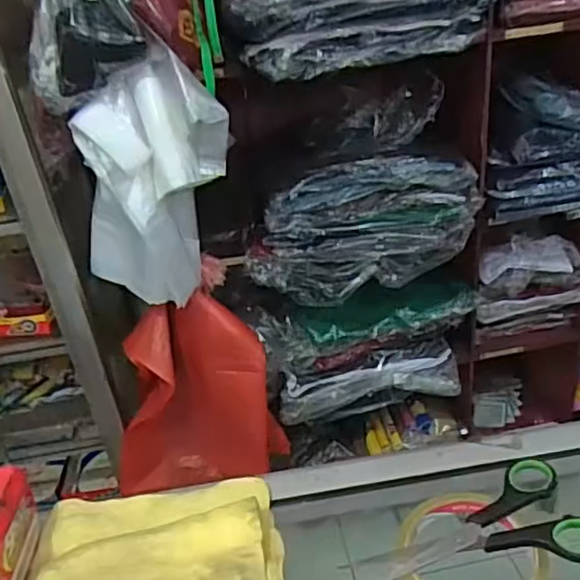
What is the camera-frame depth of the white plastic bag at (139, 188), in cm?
92.4
